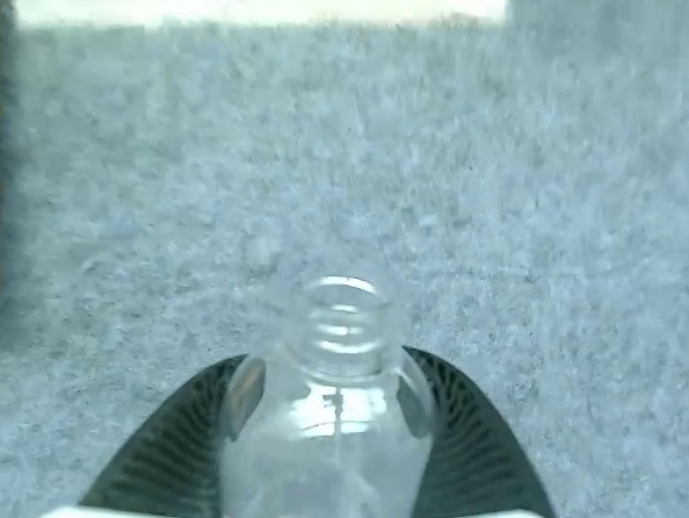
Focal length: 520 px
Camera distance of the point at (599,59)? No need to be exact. 8 in
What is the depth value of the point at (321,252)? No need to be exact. 8 in
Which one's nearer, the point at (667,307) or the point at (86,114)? the point at (86,114)
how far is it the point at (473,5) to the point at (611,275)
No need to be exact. 5 in
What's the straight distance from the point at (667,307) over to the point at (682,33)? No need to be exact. 5 in
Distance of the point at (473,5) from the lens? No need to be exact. 8 in
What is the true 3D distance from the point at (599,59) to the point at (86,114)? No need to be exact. 8 in
